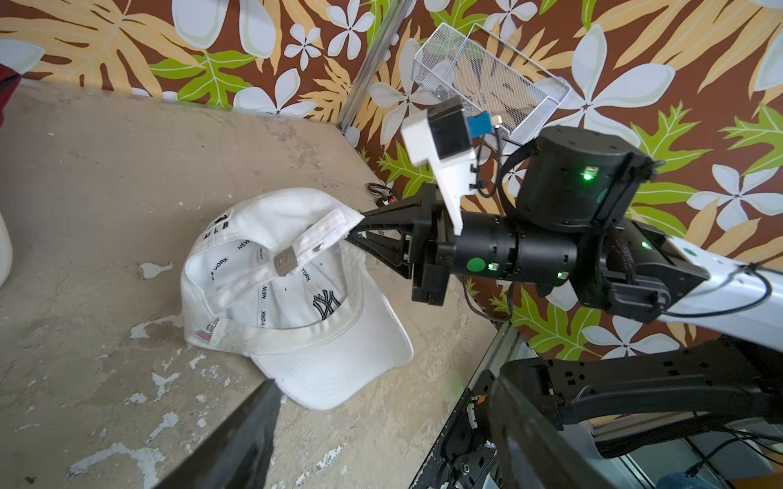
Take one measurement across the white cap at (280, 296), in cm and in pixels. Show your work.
True size ≈ 24.9 cm
Edge pixels: (244, 201), (324, 410)
Apparent size = √((324 - 244)² + (410 - 201)²) = 224 px
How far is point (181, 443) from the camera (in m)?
0.257
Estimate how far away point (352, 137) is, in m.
0.912
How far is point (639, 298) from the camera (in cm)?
21.4
